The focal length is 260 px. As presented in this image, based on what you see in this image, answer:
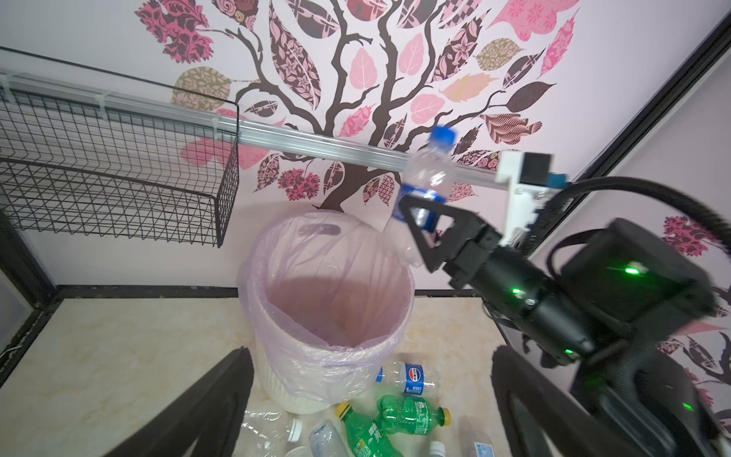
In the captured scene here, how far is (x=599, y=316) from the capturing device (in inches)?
7.95

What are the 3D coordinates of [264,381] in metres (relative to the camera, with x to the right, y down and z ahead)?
(-0.202, 0.292, 0.486)

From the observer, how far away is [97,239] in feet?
1.67

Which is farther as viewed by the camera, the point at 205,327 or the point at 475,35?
the point at 205,327

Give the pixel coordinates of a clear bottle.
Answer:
(429,174)

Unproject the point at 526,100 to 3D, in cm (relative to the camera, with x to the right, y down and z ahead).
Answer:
(31.7, -22.1, 51.6)

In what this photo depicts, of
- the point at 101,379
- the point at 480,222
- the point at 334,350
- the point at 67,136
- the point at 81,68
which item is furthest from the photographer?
the point at 101,379

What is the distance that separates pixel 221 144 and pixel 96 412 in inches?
18.40

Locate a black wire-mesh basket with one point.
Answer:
(110, 178)

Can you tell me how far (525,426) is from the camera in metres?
0.08

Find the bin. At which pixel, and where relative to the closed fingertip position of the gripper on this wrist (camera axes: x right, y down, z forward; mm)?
[301, 380], offset (-87, 143, 231)

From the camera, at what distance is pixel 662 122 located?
56.5cm

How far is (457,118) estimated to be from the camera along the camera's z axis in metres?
0.51

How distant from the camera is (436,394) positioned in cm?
61.8

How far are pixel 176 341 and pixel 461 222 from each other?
61.9 centimetres

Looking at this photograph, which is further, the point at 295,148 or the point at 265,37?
the point at 295,148

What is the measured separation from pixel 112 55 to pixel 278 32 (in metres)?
0.22

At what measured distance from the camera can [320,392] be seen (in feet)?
1.12

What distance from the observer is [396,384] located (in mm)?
573

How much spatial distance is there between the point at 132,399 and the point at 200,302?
0.19 m
